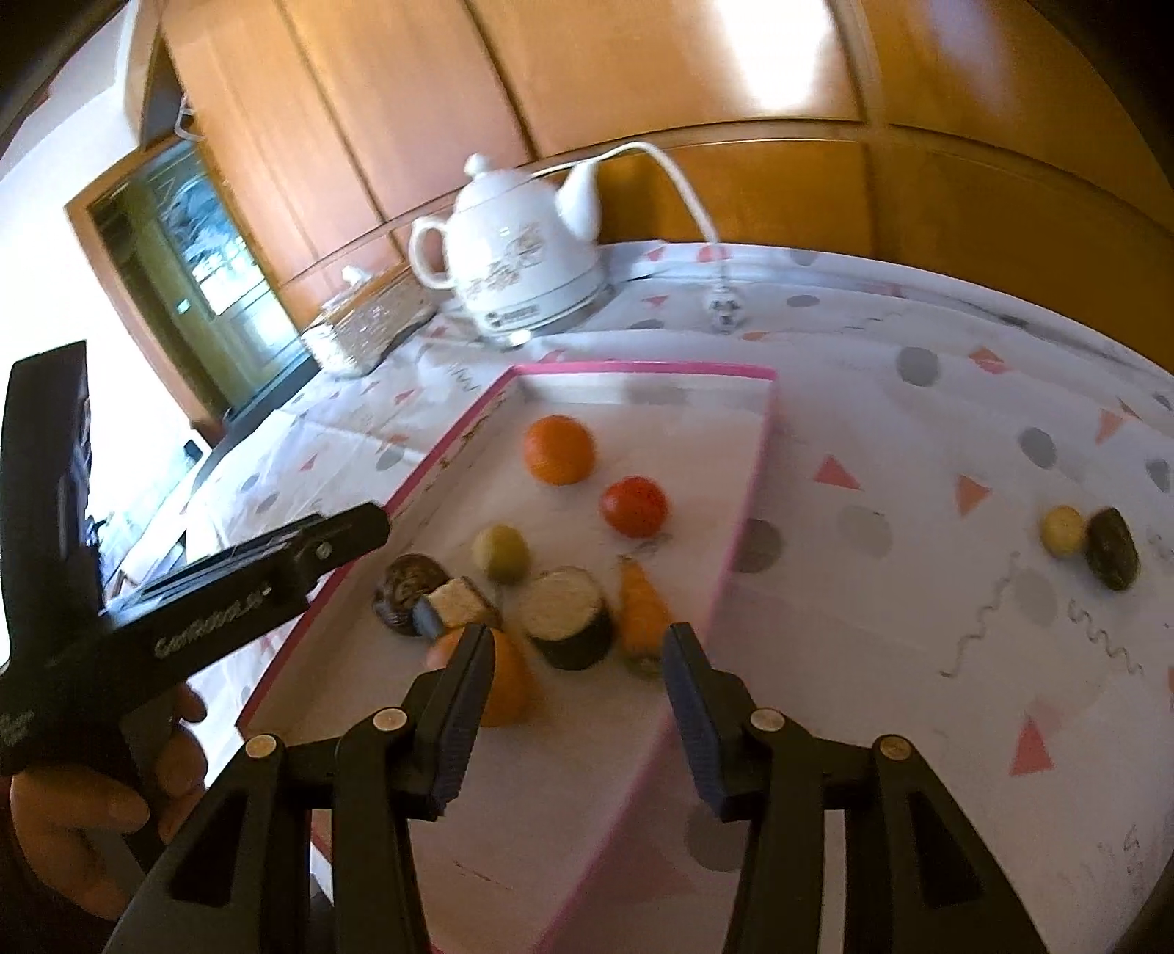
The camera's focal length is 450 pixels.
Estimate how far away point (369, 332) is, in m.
0.530
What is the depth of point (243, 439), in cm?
59.1
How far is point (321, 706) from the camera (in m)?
0.196
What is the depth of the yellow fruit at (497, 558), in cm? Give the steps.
Physical size ≈ 2.5 cm
Opposite edges: (483, 573), (521, 536)
Apparent size = √((521 - 483)² + (573 - 536)²) = 53 px
Depth = focal length × physical size / apparent size = 450 × 2.5 / 53 = 21.2 cm
